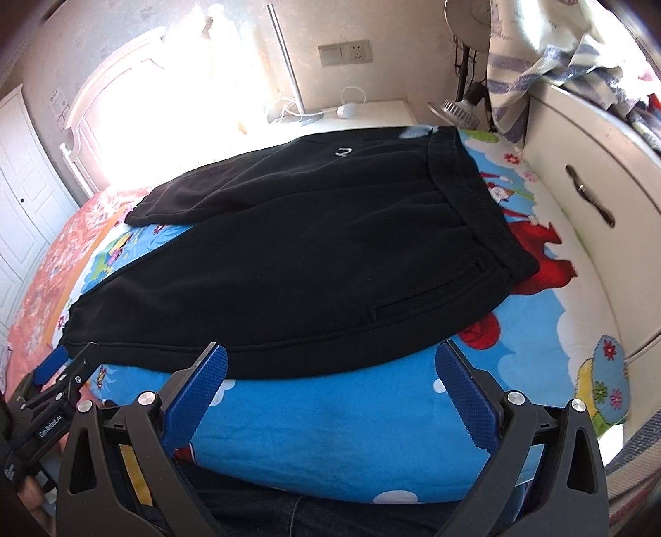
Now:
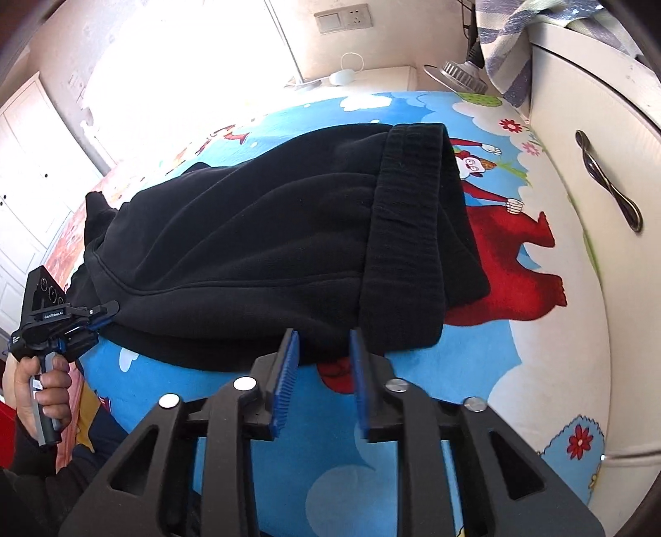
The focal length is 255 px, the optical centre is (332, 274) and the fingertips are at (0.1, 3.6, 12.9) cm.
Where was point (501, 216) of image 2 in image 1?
[528, 227]
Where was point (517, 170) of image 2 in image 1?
[526, 194]
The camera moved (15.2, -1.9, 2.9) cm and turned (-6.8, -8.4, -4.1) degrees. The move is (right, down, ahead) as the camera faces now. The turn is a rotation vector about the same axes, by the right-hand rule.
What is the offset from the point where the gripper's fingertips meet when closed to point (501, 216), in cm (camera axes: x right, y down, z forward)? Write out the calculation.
Match in image 1: (528, 227)
Lens distortion: too large to triangulate
Depth ≈ 18.1 cm
Right of the camera ≈ 14.6 cm
Down from the camera ≈ -5.0 cm
Offset = (right, down, depth) − fingertips = (14.6, -5.0, 18.1) − (0.1, 3.6, 12.9) = (14.5, -8.6, 5.2) cm
If I closed now, would that point be between the fingertips? no
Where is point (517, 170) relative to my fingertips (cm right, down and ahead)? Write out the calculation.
Match in image 1: (526, 194)
Lens distortion: too large to triangulate
Depth ≈ 20.4 cm
Right of the camera ≈ 19.9 cm
Down from the camera ≈ -11.2 cm
Offset = (right, down, depth) − fingertips = (19.9, -11.2, 20.4) − (0.1, 3.6, 12.9) = (19.8, -14.8, 7.5) cm
If I closed now, would that point be between the fingertips? no
